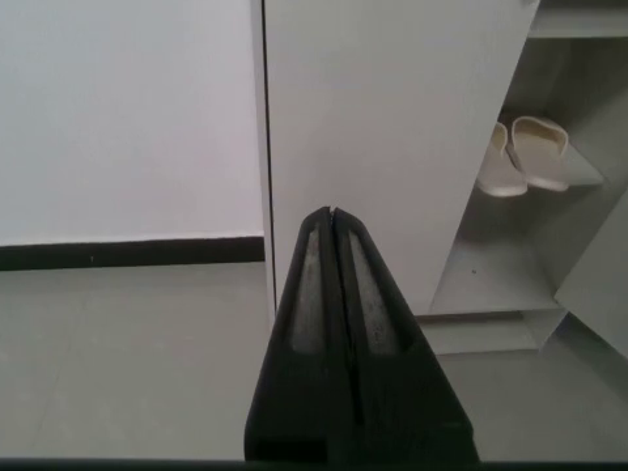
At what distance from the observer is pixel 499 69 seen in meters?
0.481

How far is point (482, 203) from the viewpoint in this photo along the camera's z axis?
1015mm

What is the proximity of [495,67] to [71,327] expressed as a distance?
941 mm

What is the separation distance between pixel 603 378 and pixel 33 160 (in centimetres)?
124.2

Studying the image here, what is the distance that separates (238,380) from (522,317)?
62.3cm

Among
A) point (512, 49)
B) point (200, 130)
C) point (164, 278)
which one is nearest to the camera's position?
point (512, 49)

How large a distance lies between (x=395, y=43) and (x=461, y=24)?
6.7 centimetres

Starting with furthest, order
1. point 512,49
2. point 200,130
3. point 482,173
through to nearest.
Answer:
point 200,130 > point 482,173 > point 512,49

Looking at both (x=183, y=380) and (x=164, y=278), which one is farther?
(x=164, y=278)

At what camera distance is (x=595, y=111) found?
0.740m

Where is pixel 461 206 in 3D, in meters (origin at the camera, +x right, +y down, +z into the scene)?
(0.206, -0.041, 0.612)

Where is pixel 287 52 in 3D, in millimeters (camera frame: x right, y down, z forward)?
(-28, -187, 442)

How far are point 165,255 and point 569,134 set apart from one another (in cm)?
88.7

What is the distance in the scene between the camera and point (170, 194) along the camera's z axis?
0.922 metres

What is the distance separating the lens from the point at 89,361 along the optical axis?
872 millimetres

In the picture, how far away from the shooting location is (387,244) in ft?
2.130

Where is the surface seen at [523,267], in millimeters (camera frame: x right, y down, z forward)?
(429, 66, 895)

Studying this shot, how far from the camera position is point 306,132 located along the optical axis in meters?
0.507

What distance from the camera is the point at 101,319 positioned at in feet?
3.076

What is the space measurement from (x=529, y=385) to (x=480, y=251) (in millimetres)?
286

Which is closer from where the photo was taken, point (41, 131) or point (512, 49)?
point (512, 49)

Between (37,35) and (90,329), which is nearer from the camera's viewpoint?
(37,35)

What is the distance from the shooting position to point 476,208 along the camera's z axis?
1001 millimetres
